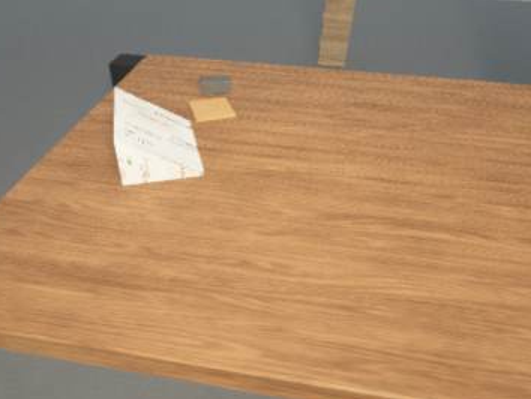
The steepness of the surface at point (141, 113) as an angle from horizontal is 33 degrees.
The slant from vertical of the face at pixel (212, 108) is 89 degrees.
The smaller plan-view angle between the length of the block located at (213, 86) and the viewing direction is 78 degrees.
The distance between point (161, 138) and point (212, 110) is 5 in.
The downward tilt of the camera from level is 39 degrees.
